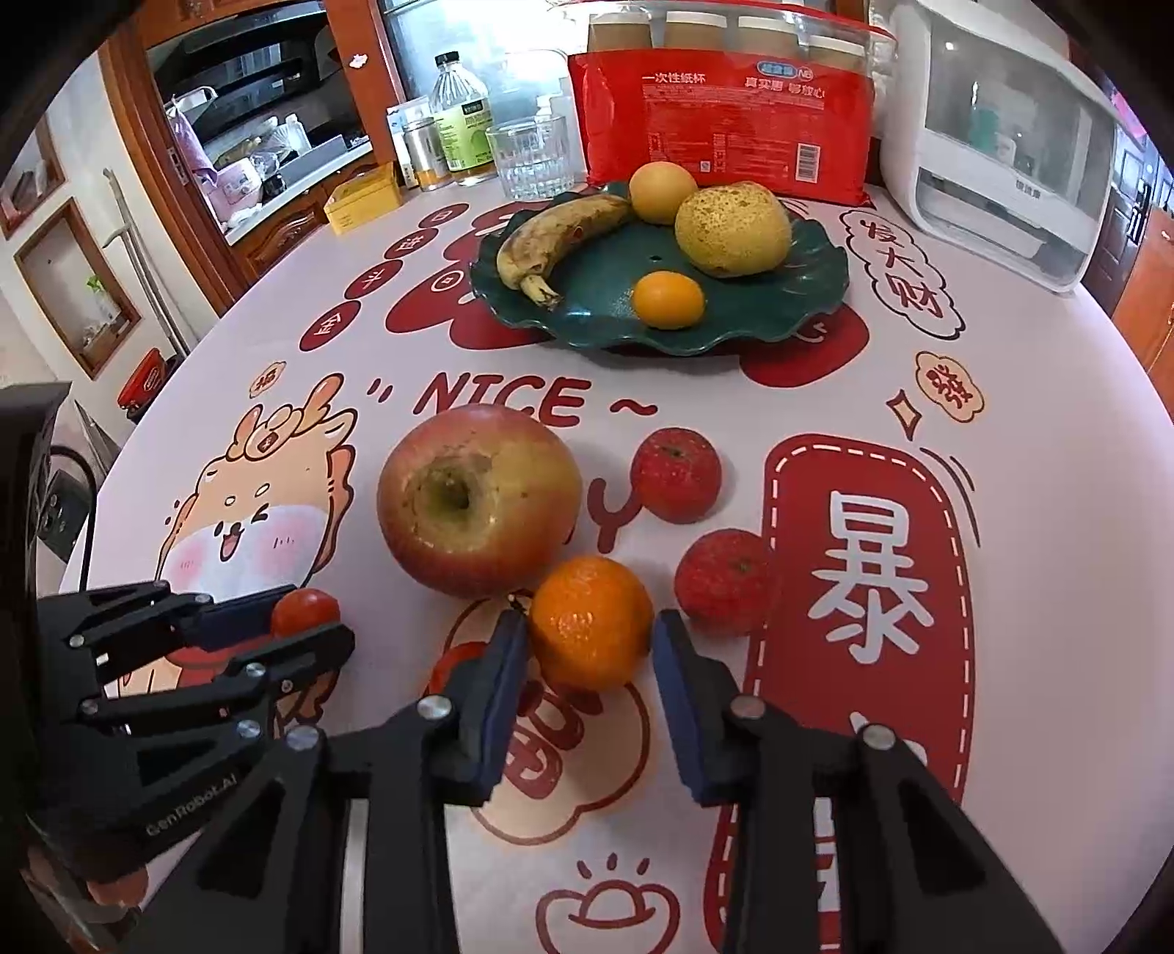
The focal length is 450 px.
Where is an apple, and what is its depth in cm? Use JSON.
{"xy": [478, 494], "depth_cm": 11.9}
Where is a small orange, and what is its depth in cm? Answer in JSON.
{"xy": [593, 610], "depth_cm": 11.6}
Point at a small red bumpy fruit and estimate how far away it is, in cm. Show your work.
Position in the image: (674, 465)
Endpoints: (665, 519), (687, 429)
Span in the image = √((687 - 665)² + (519 - 429)²) = 93 px
Actual span ≈ 3.2 cm
Distance from the camera = focal length · actual span / span in the image = 450 · 3.2 / 93 = 15.5 cm
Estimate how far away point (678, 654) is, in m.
0.097
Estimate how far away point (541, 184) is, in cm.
35.5
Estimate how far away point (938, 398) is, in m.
0.177
